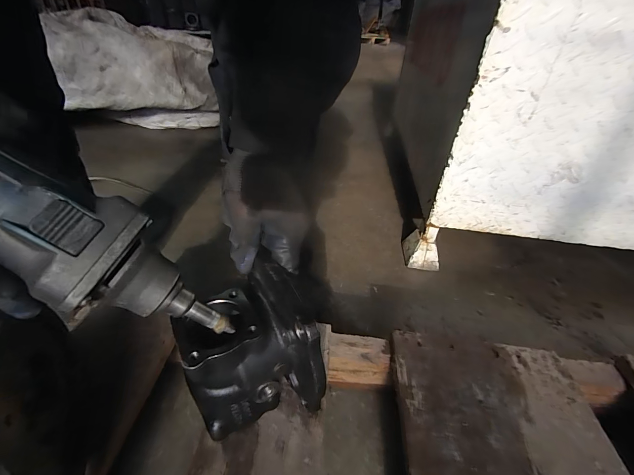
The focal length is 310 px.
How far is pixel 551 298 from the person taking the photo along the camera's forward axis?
0.660 m

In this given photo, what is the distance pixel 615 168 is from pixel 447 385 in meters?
0.512

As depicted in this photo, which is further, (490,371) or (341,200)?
(341,200)

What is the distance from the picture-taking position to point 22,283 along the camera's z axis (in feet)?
0.550

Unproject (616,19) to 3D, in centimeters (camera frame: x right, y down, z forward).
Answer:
(42.7, -31.1, 44.5)

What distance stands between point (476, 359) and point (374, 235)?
1.489 feet

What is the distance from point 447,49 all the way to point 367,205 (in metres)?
0.428

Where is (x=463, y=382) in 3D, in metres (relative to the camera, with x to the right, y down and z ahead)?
(0.178, 0.177, 0.380)

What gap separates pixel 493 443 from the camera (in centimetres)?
32.5

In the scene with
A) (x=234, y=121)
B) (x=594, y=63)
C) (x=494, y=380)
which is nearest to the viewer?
(x=234, y=121)

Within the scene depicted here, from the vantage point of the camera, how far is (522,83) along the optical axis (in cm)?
50.3

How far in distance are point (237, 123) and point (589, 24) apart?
53.3 centimetres

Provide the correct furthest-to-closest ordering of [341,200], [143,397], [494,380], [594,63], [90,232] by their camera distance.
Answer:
[341,200]
[594,63]
[494,380]
[143,397]
[90,232]

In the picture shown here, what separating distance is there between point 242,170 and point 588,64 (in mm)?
562

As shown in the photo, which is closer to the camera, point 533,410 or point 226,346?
point 226,346

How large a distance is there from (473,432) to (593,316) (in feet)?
1.564

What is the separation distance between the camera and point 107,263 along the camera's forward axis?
16.3 centimetres

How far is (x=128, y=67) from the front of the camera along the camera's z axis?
119.9 centimetres

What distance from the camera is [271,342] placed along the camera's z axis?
0.281 m

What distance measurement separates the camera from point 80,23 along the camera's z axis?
3.614 feet

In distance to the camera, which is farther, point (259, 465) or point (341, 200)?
point (341, 200)

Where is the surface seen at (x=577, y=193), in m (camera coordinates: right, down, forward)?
(0.491, -0.084, 0.589)

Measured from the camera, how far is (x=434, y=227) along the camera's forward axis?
66.2cm
